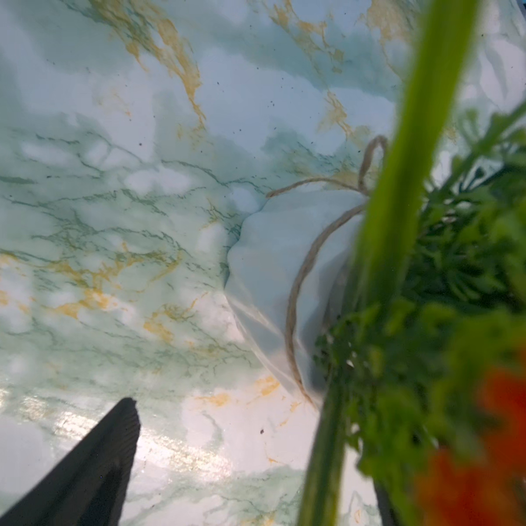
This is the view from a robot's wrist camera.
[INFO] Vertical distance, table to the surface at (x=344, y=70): 0 mm.
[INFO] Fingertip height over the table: 71 mm.
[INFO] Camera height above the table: 151 mm.
